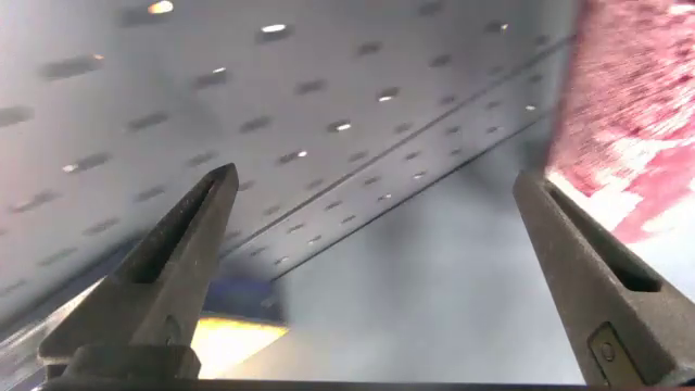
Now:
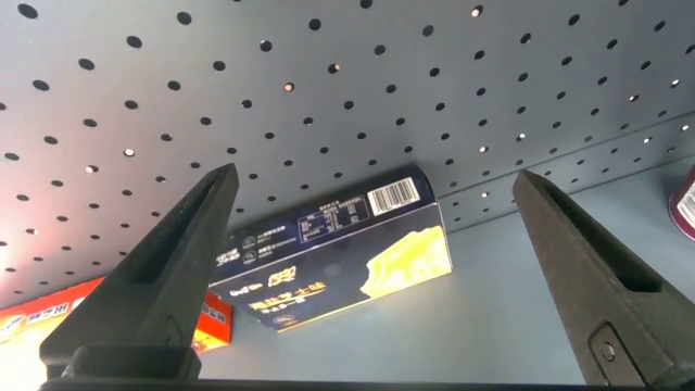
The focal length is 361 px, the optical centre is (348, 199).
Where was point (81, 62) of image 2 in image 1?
out of view
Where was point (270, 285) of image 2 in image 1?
out of view
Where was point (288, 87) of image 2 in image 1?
out of view
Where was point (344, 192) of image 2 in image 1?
[44, 298]
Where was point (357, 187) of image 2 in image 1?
[62, 285]
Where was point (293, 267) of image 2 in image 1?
out of view
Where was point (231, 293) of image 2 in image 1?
out of view
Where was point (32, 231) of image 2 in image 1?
out of view
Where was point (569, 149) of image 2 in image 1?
[391, 142]
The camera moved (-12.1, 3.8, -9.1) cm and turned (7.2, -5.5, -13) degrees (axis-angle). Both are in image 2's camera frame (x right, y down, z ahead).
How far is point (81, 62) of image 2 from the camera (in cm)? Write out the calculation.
Same point in image 1: out of view, so can't triangulate
Depth by eye ≈ 16.0 cm
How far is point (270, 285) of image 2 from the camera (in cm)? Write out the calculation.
Same point in image 1: out of view, so can't triangulate
Depth by eye ≈ 24.5 cm
